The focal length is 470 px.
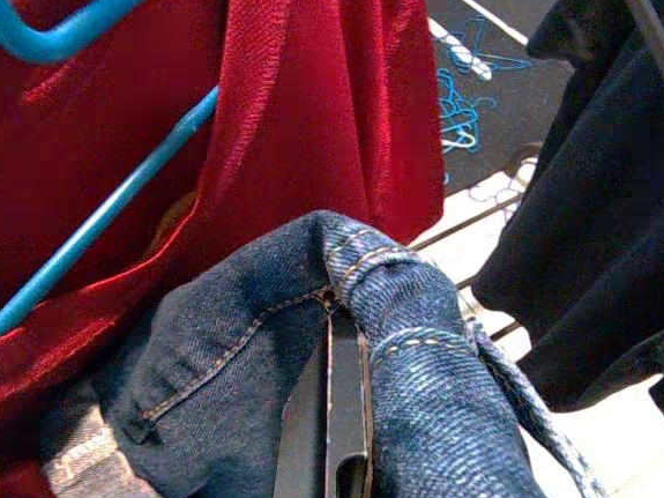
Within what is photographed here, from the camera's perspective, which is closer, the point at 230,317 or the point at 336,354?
the point at 336,354

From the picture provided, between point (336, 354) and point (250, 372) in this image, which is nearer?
point (336, 354)

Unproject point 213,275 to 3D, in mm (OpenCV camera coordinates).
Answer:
(-32, 7, 130)

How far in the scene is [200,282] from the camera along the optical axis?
5.17 inches

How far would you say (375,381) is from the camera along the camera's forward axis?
0.262 feet

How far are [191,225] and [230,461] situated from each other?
80 mm

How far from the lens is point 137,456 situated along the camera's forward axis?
0.148 metres

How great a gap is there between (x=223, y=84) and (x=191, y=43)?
0.050 feet

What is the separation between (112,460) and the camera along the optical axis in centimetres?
15.3

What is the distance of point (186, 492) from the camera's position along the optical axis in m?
0.150

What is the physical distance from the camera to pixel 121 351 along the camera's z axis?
0.164 m

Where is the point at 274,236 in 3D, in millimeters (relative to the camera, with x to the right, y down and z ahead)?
(-15, -3, 121)

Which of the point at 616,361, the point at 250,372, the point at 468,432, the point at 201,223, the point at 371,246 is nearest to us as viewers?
the point at 468,432

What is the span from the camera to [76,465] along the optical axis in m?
0.157

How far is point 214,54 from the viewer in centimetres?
15.8

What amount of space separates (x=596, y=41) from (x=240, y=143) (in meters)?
0.444

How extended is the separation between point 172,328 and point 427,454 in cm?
8.6

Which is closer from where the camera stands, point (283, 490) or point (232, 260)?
point (283, 490)

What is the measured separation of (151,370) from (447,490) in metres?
0.096

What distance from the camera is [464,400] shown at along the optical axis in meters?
0.072

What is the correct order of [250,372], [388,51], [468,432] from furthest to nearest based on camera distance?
1. [388,51]
2. [250,372]
3. [468,432]

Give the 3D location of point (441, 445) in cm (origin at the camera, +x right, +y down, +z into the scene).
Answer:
(1.6, 2.8, 6.7)

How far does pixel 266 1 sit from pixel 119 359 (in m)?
0.127
